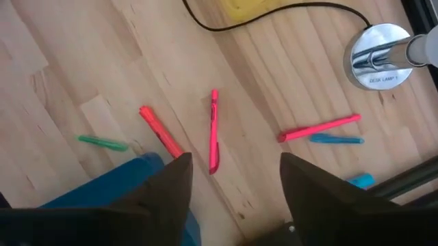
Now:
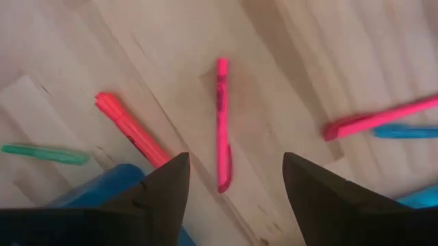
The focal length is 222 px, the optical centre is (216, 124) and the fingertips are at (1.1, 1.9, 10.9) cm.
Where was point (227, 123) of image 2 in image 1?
[217, 128]
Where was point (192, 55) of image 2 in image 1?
[197, 86]
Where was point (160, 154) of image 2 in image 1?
[175, 146]
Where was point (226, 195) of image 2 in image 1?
[214, 176]
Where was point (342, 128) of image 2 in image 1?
[290, 134]
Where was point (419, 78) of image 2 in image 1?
[335, 106]
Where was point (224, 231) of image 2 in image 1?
[212, 205]
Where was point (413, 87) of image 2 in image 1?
[332, 111]
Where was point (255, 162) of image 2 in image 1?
[234, 155]
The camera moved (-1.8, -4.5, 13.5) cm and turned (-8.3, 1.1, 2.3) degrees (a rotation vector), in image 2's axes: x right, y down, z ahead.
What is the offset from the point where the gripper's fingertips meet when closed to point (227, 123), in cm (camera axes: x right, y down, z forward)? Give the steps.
Same point in image 1: (217, 128)
Lens distortion: small
Corrected for the turn = (217, 128) rotated by (8.3, -1.1, -2.3) degrees = (212, 96)
Disparity in y = 96 − 123 = -27 px
Pixels from centre = 96 − 124 = -28 px
Depth = (focal length × move down − pixels from centre × move ahead) / disparity = (222 × (-4.5) − (-28) × 13.5) / (-27) = (-999 − (-378)) / (-27) = -621 / (-27) = 23.0 cm
Right of the camera = (x − centre x) × depth / focal length = (227 − 216) × 23.0 / 222 = 1.1 cm
Down from the camera = (y − centre y) × depth / focal length = (123 − 124) × 23.0 / 222 = -0.1 cm
Offset = (right, down, depth) − fingertips = (1.1, -0.1, 23.0) − (1.1, 1.9, 10.9) = (0.0, -2.0, 12.1) cm
Between the fingers? no
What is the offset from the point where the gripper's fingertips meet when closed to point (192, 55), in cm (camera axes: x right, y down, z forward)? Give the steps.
Same point in image 1: (197, 86)
Lens distortion: small
Corrected for the turn = (197, 86) rotated by (8.3, -1.1, -2.3) degrees = (190, 53)
Disparity in x = 190 − 192 = -2 px, too small to triangulate
Depth by eye ≈ 20.7 cm
Right of the camera = (x − centre x) × depth / focal length = (192 − 216) × 20.7 / 222 = -2.2 cm
Down from the camera = (y − centre y) × depth / focal length = (55 − 124) × 20.7 / 222 = -6.4 cm
Offset = (right, down, depth) − fingertips = (-2.2, -6.4, 20.7) − (1.1, 1.9, 10.9) = (-3.3, -8.3, 9.8) cm
Between the fingers? no
